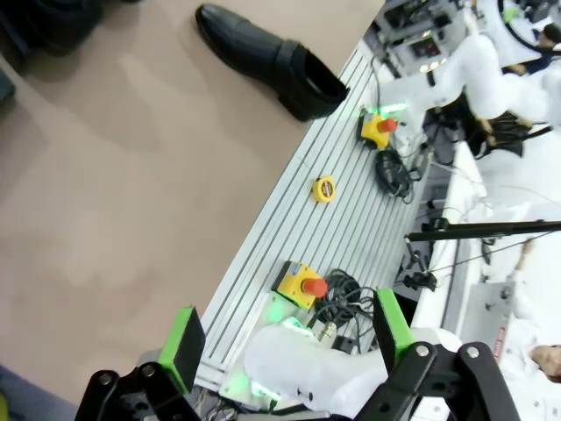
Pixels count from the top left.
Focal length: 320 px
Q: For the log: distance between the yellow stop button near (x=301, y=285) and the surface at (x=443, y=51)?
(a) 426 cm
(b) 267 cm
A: (b) 267 cm
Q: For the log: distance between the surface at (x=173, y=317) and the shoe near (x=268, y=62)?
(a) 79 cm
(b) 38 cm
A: (b) 38 cm
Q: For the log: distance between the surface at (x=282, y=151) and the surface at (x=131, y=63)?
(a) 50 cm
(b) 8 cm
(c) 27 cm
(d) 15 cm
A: (c) 27 cm
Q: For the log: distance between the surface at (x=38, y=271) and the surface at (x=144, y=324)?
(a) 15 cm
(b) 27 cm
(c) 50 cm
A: (a) 15 cm
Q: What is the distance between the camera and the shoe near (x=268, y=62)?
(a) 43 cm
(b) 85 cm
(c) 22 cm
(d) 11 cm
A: (a) 43 cm
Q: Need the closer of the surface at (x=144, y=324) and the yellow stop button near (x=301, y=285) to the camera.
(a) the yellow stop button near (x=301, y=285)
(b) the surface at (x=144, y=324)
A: (b) the surface at (x=144, y=324)
